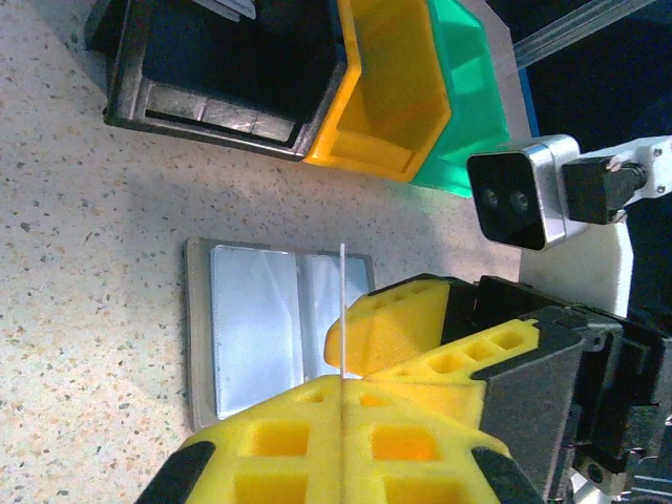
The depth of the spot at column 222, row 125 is 0.22m.
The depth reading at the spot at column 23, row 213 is 0.18m.
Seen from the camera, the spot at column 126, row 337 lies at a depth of 0.20m.
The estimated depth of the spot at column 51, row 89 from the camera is 0.20m.
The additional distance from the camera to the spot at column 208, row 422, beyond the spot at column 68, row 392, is 0.04m.
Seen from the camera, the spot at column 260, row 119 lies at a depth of 0.23m.
